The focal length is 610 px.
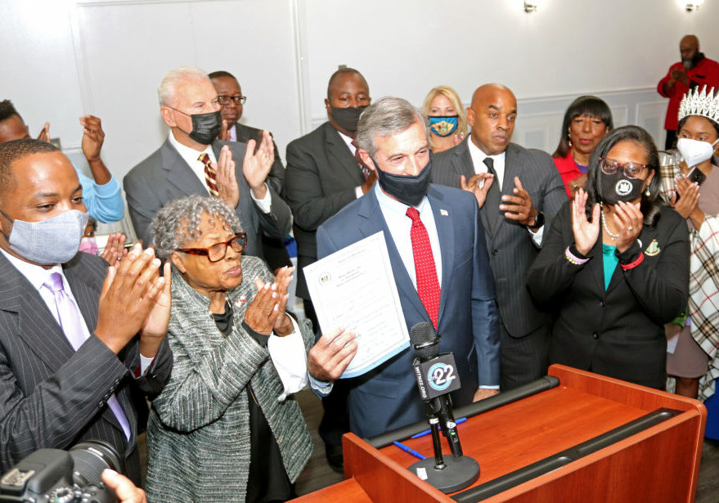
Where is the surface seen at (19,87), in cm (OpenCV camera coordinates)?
(-262, -126, 469)

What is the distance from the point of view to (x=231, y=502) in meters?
1.96

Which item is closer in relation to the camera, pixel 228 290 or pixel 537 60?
pixel 228 290

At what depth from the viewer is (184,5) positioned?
510 centimetres

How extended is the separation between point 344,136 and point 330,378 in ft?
6.86

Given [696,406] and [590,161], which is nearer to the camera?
[696,406]

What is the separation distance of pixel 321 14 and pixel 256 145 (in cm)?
213

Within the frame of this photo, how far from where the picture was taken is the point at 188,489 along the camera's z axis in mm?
1993

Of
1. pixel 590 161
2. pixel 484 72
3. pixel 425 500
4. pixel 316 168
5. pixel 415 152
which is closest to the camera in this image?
pixel 425 500

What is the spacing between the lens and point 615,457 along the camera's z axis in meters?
1.50

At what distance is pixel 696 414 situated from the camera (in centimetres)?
167

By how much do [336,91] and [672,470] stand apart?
2.81 meters

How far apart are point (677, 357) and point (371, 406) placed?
196 centimetres

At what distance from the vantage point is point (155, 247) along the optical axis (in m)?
2.19

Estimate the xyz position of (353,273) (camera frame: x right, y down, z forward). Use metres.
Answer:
(-0.02, 0.06, 1.71)

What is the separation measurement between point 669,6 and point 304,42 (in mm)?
5466

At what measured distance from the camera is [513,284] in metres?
2.98

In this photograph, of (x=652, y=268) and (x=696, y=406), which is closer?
(x=696, y=406)

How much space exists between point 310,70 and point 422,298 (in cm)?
401

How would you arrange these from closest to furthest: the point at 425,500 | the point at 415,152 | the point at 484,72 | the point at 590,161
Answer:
the point at 425,500, the point at 415,152, the point at 590,161, the point at 484,72

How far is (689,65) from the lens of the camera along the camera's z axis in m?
7.73

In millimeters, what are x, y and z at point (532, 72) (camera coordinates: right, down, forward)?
(1985, -2061, 7000)

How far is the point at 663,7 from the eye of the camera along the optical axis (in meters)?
8.05
